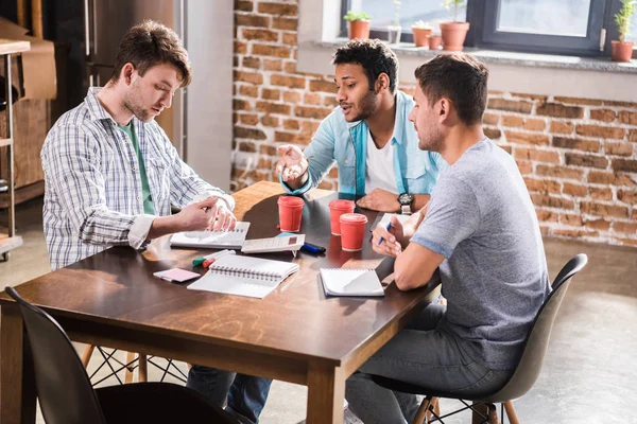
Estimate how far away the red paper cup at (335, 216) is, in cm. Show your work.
Opposite edges: (339, 198), (339, 235)
Real size ≈ 11.5 cm
Size in the image = 235 − 198 = 37 px
Focal length ≈ 880 px
Distance from the camera = focal length × real size ÷ size in the image = 880 × 11.5 ÷ 37 = 273.5 cm
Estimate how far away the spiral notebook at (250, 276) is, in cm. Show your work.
Opposite edges: (188, 288), (298, 265)
Real size ≈ 29.6 cm
Size in the image = √((298 − 188)² + (288 − 265)²) = 112 px
Distance from the camera = focal length × real size ÷ size in the image = 880 × 29.6 ÷ 112 = 232.6 cm
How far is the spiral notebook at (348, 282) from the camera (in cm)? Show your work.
Opposite edges: (321, 282), (381, 282)
Real size ≈ 15.4 cm
Size in the image = 381 − 321 = 60 px
Distance from the camera = focal length × real size ÷ size in the image = 880 × 15.4 ÷ 60 = 225.9 cm
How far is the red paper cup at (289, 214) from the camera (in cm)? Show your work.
Opposite edges: (290, 195), (290, 232)
Real size ≈ 11.6 cm
Size in the image = 232 − 195 = 37 px
Distance from the camera = focal length × real size ÷ size in the image = 880 × 11.6 ÷ 37 = 275.9 cm
